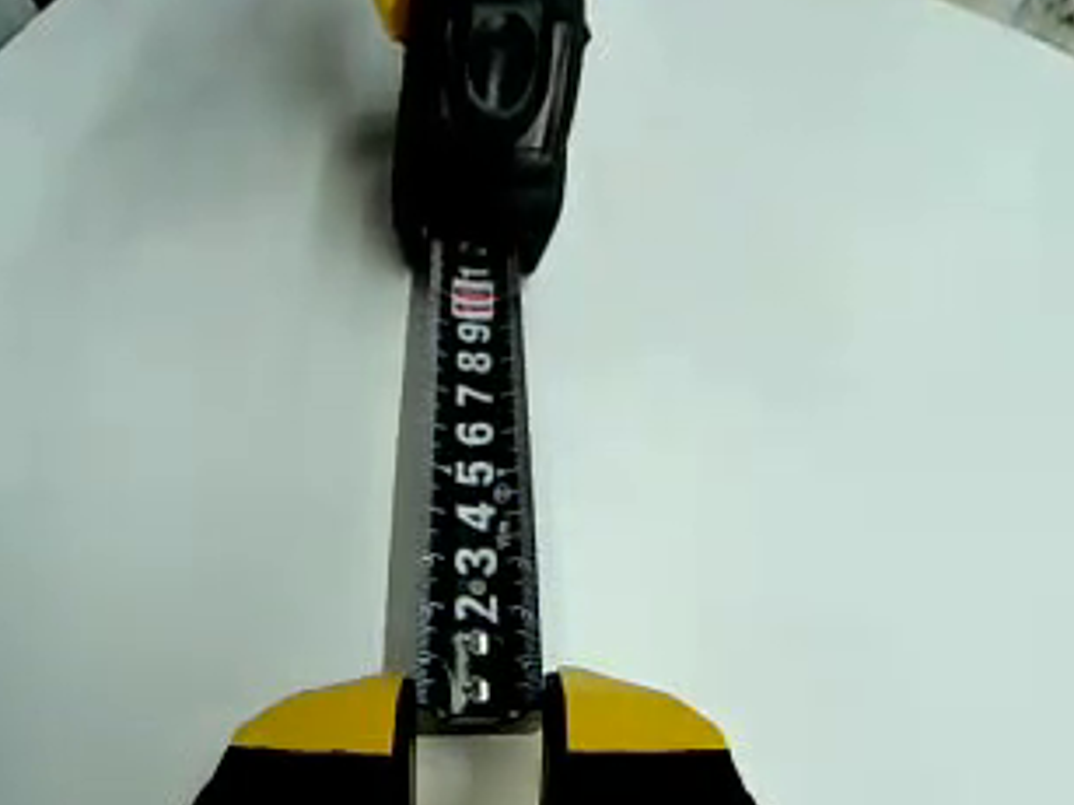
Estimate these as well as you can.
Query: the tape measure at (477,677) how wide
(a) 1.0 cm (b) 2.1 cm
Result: b
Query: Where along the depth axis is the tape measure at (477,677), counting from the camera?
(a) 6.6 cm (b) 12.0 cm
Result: b
